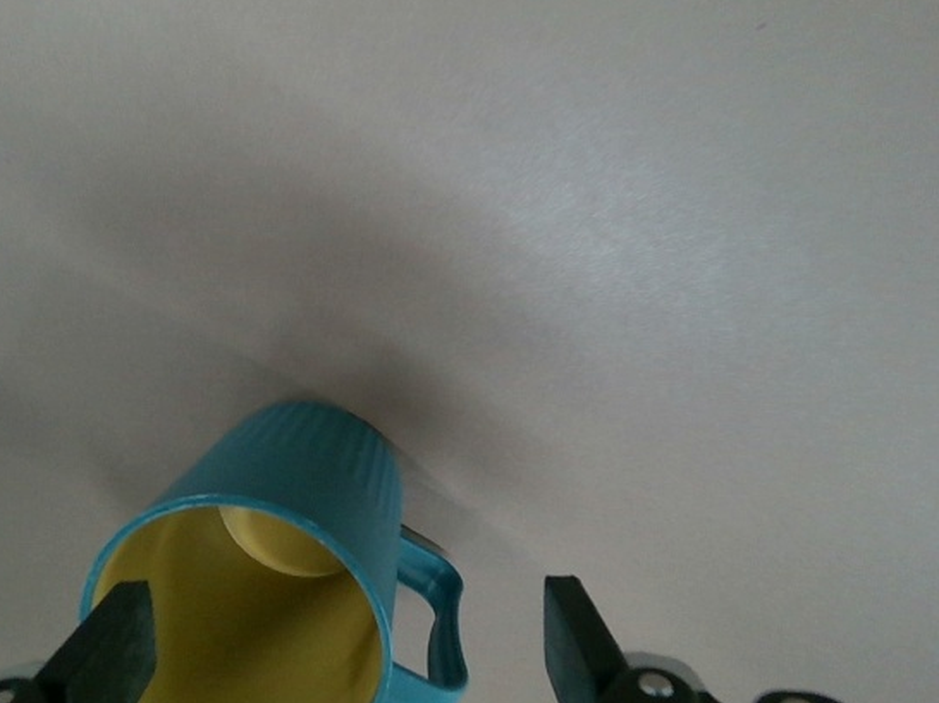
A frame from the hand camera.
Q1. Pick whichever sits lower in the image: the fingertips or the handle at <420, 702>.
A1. the handle at <420, 702>

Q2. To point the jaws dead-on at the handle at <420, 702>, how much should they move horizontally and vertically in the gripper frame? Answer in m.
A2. right: 0.019, down: 0.051

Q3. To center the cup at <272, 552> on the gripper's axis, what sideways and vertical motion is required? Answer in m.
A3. left: 0.034, down: 0.029

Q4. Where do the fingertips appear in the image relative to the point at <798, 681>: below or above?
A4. above

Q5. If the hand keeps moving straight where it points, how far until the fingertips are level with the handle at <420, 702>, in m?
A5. 0.030

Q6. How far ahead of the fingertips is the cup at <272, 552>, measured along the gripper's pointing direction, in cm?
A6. 8.7

